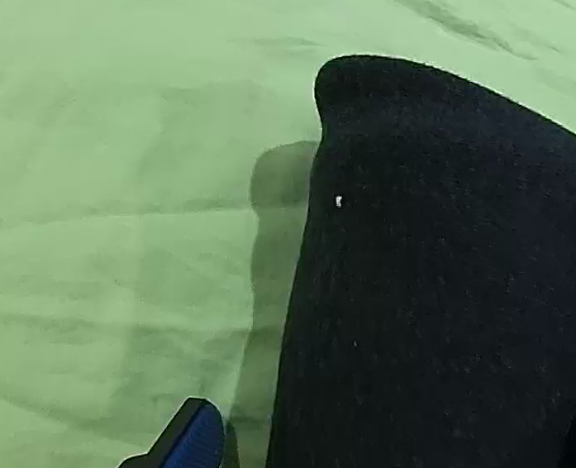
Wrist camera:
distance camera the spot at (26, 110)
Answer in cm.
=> About 13.1cm from the camera.
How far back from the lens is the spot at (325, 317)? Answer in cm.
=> Around 10.8cm.
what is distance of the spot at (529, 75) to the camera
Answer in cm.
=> Close to 19.2cm.
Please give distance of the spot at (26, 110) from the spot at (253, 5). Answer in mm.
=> ~83mm
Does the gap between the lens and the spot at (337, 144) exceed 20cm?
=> no
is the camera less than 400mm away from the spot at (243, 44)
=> yes
